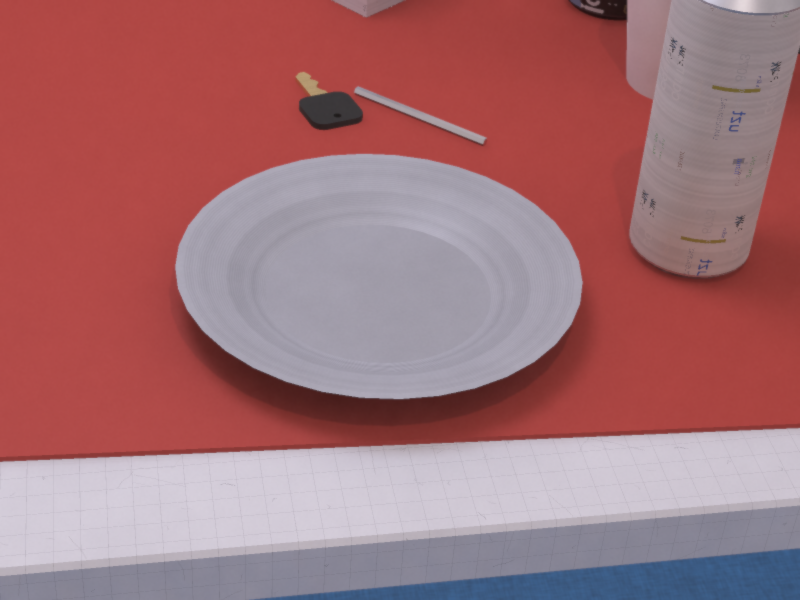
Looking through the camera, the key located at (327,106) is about 763 mm away.
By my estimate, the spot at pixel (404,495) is 563 mm from the camera.
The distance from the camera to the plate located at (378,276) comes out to 655 mm.
